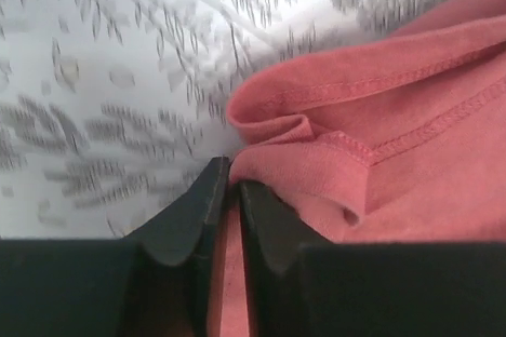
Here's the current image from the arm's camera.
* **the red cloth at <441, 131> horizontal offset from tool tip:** 7 cm to the right
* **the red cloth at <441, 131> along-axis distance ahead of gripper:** 1 cm
